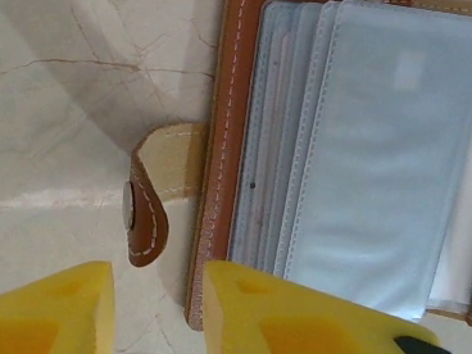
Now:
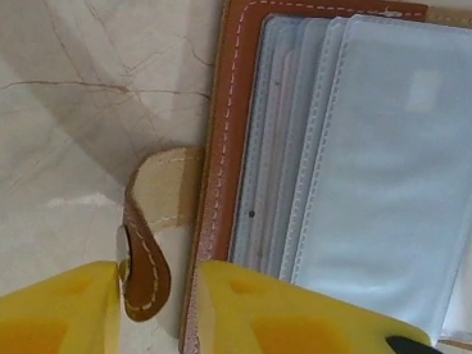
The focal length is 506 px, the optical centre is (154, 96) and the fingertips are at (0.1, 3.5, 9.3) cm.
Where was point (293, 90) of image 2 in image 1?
[290, 69]
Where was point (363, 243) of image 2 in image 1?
[355, 212]
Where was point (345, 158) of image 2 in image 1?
[339, 132]
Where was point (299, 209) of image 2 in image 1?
[296, 179]
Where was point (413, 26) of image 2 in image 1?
[399, 10]
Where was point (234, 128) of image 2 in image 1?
[236, 105]
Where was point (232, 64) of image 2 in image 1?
[235, 46]
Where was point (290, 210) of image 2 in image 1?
[288, 181]
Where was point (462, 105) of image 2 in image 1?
[445, 84]
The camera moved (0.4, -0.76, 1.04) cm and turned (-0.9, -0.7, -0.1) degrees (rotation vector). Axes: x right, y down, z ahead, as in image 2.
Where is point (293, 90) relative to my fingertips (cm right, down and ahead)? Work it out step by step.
Match in image 1: (290, 69)
Lens distortion: small
Without the rotation = (290, 69) rotated by (0.9, 0.7, 0.1) degrees = (297, 61)
Shift in y = 61 − 90 = -29 px
Pixels from centre = 61 − 96 = -35 px
Depth = (focal length × move down − pixels from centre × move ahead) / shift = (506 × (-0.76) − (-35) × 1.04) / (-29) = (-384.56 − (-36.4)) / (-29) = -348.16 / (-29) = 12.0 cm
Right of the camera = (x − centre x) × depth / focal length = (293 − 154) × 12.0 / 506 = 3.3 cm
Down from the camera = (y − centre y) × depth / focal length = (90 − 96) × 12.0 / 506 = -0.1 cm
From the fingertips = (right, down, depth) − fingertips = (3.3, -0.1, 12.0) − (0.1, 3.5, 9.3) = (3.2, -3.6, 2.7) cm
Would the fingertips close on that exact spot? no
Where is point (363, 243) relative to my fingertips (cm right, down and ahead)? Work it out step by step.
Match in image 1: (355, 212)
Lens distortion: small
Without the rotation = (355, 212) rotated by (0.9, 0.7, 0.1) degrees = (361, 205)
Shift in y = 205 − 243 = -38 px
Pixels from centre = 205 − 96 = 109 px
Depth = (focal length × move down − pixels from centre × move ahead) / shift = (506 × (-0.76) − 109 × 1.04) / (-38) = (-384.56 − 113.36) / (-38) = -497.92 / (-38) = 13.1 cm
Right of the camera = (x − centre x) × depth / focal length = (363 − 154) × 13.1 / 506 = 5.4 cm
Down from the camera = (y − centre y) × depth / focal length = (243 − 96) × 13.1 / 506 = 3.8 cm
From the fingertips = (right, down, depth) − fingertips = (5.4, 3.8, 13.1) − (0.1, 3.5, 9.3) = (5.3, 0.3, 3.8) cm
Would the fingertips close on that exact spot? no
